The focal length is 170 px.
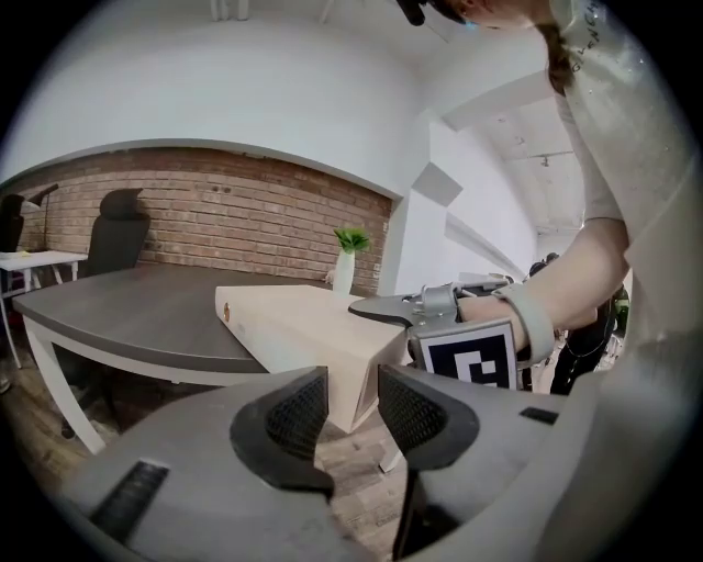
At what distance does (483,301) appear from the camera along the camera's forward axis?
4.57 inches

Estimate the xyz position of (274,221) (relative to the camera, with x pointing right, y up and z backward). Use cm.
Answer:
(-45.6, 34.9, -87.6)

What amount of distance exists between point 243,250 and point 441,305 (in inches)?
39.35

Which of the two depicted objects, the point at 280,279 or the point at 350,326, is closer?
the point at 350,326

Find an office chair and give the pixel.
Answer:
(115,225)

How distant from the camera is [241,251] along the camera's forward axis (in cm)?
82.3

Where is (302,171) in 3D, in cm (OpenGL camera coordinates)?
(-31.0, 67.6, -89.0)

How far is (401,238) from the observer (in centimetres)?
107.1

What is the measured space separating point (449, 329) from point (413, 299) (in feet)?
0.329

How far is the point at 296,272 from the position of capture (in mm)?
979

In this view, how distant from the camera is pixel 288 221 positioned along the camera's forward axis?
911 millimetres

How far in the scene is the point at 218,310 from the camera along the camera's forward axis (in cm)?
26.0

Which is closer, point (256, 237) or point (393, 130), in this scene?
point (256, 237)

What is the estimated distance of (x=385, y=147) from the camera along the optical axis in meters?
0.955

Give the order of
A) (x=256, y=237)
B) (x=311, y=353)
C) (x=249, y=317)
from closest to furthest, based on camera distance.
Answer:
(x=311, y=353), (x=249, y=317), (x=256, y=237)

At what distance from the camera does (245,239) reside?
0.823 m

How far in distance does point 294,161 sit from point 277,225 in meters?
0.386

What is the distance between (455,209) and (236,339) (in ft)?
5.559
